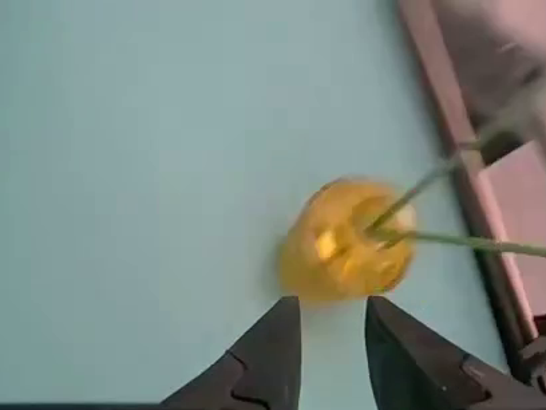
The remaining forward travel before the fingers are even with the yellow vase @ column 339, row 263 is 13.7 cm.
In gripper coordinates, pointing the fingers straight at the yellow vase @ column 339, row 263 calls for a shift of 1.6 cm right and 4.3 cm down.
